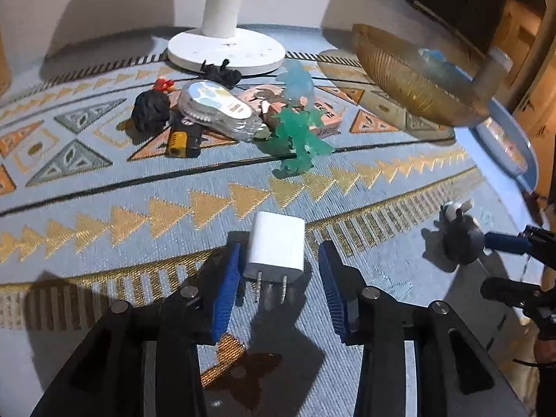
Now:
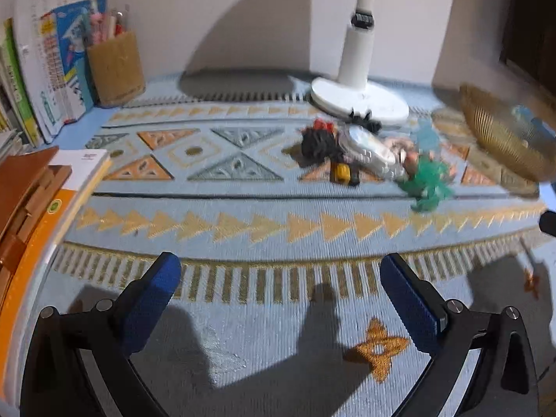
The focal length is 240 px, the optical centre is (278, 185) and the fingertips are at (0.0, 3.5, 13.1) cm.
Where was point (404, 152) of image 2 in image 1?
[266, 103]
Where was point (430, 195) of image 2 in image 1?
[299, 153]
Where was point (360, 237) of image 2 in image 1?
[198, 224]
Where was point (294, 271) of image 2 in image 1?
[120, 282]
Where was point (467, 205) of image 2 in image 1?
[358, 159]
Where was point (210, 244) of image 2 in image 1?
[43, 261]
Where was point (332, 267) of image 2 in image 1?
[162, 272]
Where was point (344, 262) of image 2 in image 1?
[177, 262]
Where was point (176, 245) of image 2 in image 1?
[18, 268]
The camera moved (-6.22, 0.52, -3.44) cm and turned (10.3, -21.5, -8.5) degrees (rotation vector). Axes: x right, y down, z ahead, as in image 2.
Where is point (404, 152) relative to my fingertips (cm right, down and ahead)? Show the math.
Same point in image 1: (266, 103)
Lens distortion: too large to triangulate
Estimated depth ≈ 23.4 cm
Right of the camera ≈ 13.7 cm
Down from the camera ≈ -3.6 cm
Offset = (right, down, depth) − fingertips = (13.7, -3.6, 23.4) − (0.0, 3.5, 13.1) = (13.7, -7.1, 10.3) cm
Would the fingertips close on that exact spot? no
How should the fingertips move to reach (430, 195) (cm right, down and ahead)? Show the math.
Same point in image 1: (299, 153)
Lens distortion: too large to triangulate
Estimated depth ≈ 18.4 cm
Right of the camera ≈ 13.7 cm
Down from the camera ≈ 0.9 cm
Offset = (right, down, depth) − fingertips = (13.7, 0.9, 18.4) − (0.0, 3.5, 13.1) = (13.7, -2.6, 5.3) cm
Would the fingertips close on that exact spot? no
